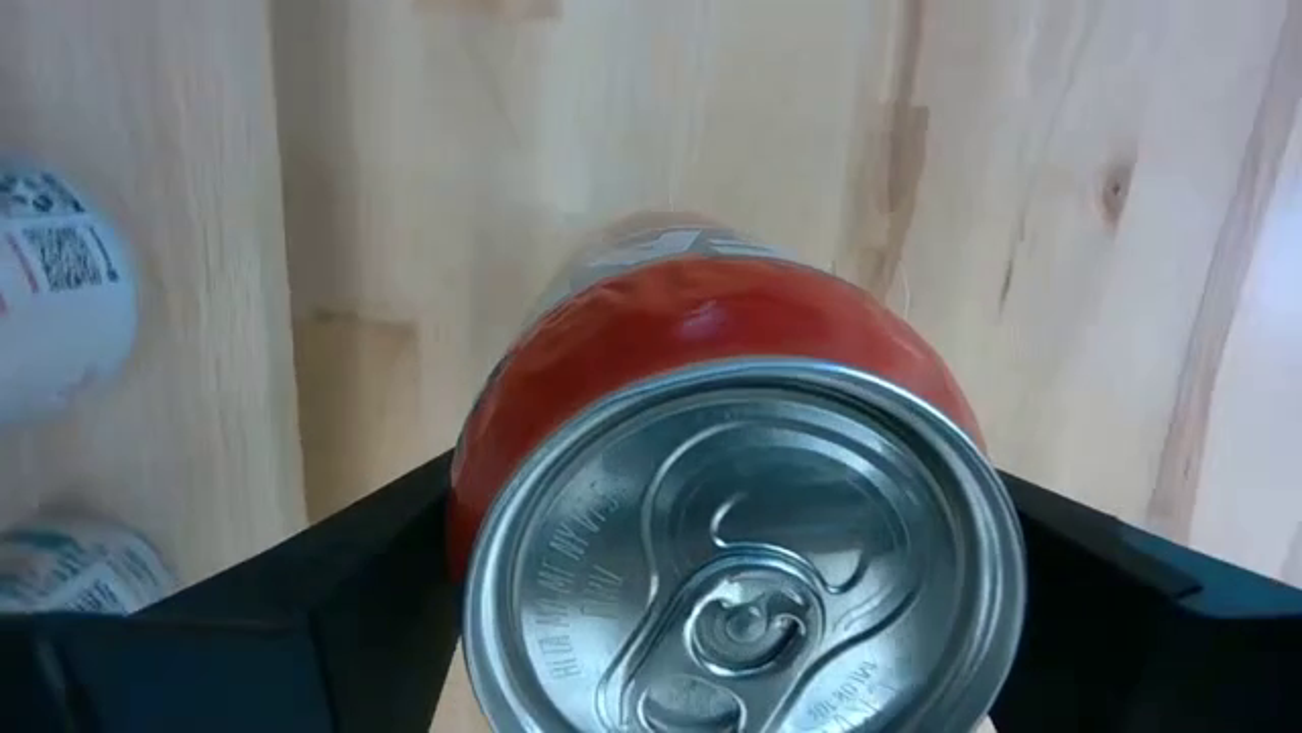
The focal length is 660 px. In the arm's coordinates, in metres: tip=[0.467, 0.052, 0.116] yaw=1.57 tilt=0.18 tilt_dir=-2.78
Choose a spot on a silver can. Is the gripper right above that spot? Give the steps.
Silver can: at (747, 573)
Going straight down, the gripper lands at: (705, 479)
Error right in the image ≈ 0.003 m
Error up in the image ≈ 0.003 m
Image right, in the arm's axes = (cos(yaw), sin(yaw)) = (cos(1.57), sin(1.57)) = (0.001, 1.000)
Image up, in the arm's axes = (-sin(yaw), cos(yaw)) = (-1.000, 0.001)
Move = error right · image right + error up · image up = 0.003 · (0.001, 1.000) + 0.003 · (-1.000, 0.001) = (-0.003, 0.003) m
New position = tip + move = (0.467, 0.052) + (-0.003, 0.003) = (0.464, 0.055) m
Length of the move = √((-0.003)² + 0.003²) = 0.004 m
Lined up (within 0.02 m)? 0.004 < 0.02, so yes
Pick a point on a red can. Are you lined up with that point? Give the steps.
Red can: at (680, 296)
Going straight down, the gripper lands at: (705, 479)
Error right in the image ≈ -0.004 m
Error up in the image ≈ 0.033 m
Image right, in the arm's axes = (cos(yaw), sin(yaw)) = (cos(1.57), sin(1.57)) = (0.001, 1.000)
Image up, in the arm's axes = (-sin(yaw), cos(yaw)) = (-1.000, 0.001)
Move = error right · image right + error up · image up = -0.004 · (0.001, 1.000) + 0.033 · (-1.000, 0.001) = (-0.033, -0.004) m
New position = tip + move = (0.467, 0.052) + (-0.033, -0.004) = (0.434, 0.048) m
Length of the move = √((-0.033)² + (-0.004)²) = 0.033 m
Lined up (within 0.02 m)? 0.033 ≥ 0.02, so no
